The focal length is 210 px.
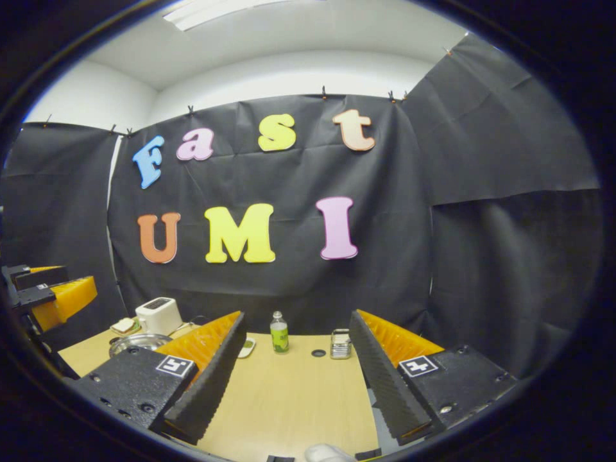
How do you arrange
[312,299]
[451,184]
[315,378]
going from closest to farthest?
[315,378], [451,184], [312,299]

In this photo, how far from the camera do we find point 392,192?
0.929 metres

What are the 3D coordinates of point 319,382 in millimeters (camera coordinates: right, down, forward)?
(47, 532, 475)

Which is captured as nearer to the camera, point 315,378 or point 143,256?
point 315,378

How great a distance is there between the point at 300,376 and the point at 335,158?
1.041 meters

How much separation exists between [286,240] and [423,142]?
0.906 m

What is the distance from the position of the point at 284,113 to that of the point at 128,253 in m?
1.335

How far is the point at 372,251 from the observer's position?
3.037 feet

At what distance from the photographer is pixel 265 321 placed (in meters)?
0.939

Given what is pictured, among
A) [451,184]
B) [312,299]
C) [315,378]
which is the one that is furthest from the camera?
[312,299]

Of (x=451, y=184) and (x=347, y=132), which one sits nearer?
(x=451, y=184)

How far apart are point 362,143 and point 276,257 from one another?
2.561 ft

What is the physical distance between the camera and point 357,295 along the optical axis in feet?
3.024

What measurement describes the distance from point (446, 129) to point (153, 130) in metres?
1.755

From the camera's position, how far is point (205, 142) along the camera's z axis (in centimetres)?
97.7

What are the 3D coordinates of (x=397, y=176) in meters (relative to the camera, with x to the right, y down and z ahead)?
(0.446, -0.309, 0.925)

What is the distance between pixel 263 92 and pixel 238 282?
128.7cm

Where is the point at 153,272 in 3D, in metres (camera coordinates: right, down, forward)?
(-0.894, 0.268, 0.927)

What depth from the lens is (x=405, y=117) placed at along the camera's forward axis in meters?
0.919

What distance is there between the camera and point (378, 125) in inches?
37.06

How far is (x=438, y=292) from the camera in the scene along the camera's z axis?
0.782m

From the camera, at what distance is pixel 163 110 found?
1037 mm
